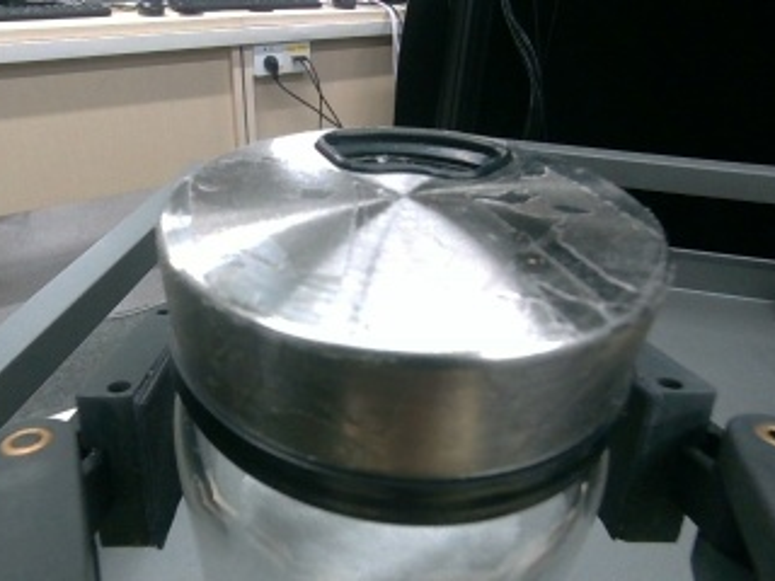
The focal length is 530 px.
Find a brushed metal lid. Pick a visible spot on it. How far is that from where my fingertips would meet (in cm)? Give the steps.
Where the fingertips would meet: pixel (371, 326), depth ≈ 11.4 cm
Brushed metal lid: pixel (415, 303), depth ≈ 5.3 cm
Ahead = object depth − fingertip depth = 5.3 − 11.4 = -6.1 cm
Right of the fingertips ≈ -0.1 cm
Down from the fingertips ≈ -0.6 cm
Straight-line distance = √(ahead² + right² + down²) = √((-6.1)² + (-0.1)² + (-0.6)²) = 6.1 cm
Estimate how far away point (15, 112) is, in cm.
124.8
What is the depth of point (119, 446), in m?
0.071
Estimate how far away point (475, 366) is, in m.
0.049
